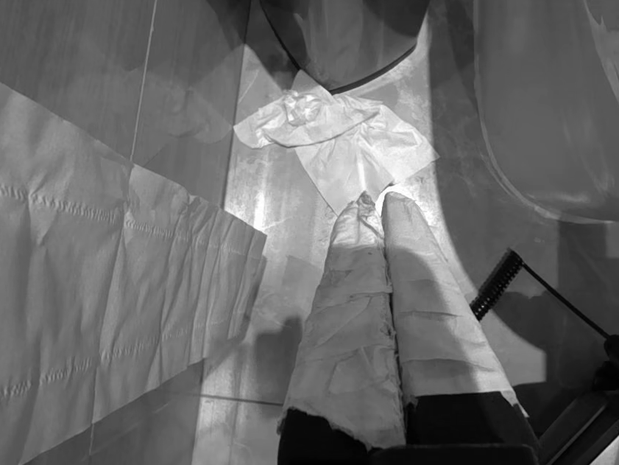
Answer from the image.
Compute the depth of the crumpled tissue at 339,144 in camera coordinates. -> Approximately 27.5 inches.
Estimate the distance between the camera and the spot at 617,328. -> I'd estimate 25.5 inches.
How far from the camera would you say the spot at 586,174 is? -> 20.5 inches, roughly.
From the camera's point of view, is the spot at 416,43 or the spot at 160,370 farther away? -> The spot at 416,43 is the more distant one.
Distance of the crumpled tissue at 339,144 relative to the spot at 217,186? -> That's roughly 7.4 inches.
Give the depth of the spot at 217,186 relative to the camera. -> Estimated at 26.7 inches.
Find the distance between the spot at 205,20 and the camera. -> Approximately 22.2 inches.
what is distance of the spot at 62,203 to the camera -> Depth: 6.1 inches.
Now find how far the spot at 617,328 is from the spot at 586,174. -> 10.7 inches or so.
